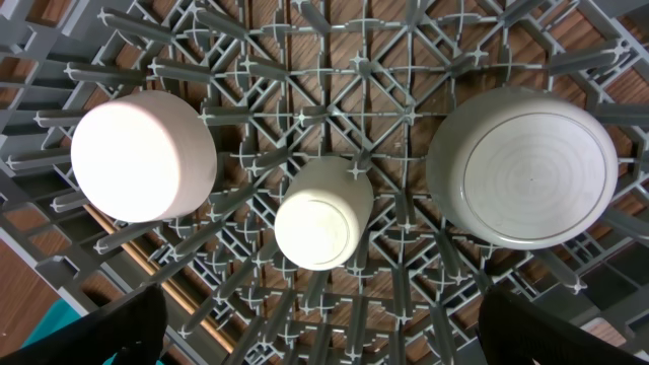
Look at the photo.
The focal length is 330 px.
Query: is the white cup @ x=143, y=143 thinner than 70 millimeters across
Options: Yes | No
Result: No
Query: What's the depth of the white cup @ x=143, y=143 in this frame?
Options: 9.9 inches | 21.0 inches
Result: 9.9 inches
